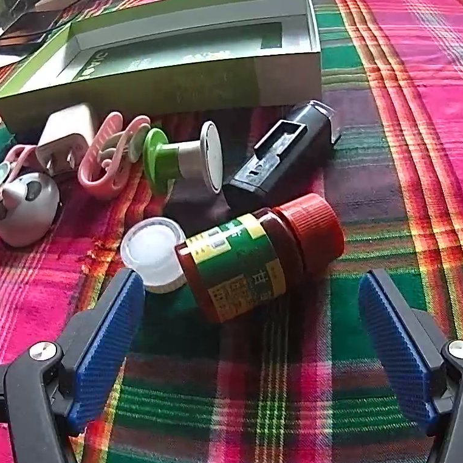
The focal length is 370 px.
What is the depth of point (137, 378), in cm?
12.0
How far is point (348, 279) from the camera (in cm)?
13.8
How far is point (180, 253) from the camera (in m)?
0.12
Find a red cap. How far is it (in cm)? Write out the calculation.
Position in the image: (312, 220)
Endpoints: (297, 198), (330, 262)
Size in pixels = sqrt((330 - 297)^2 + (262 - 198)^2) = 72 px
True size ≈ 2.6 cm
Depth = focal length * true size / size in pixels = 370 * 2.6 / 72 = 13.4 cm
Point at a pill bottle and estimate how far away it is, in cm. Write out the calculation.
Position in the image: (248, 260)
Endpoints: (190, 287), (338, 221)
Size in pixels = sqrt((338 - 190)^2 + (287 - 221)^2) = 162 px
True size ≈ 5.6 cm
Depth = focal length * true size / size in pixels = 370 * 5.6 / 162 = 12.8 cm
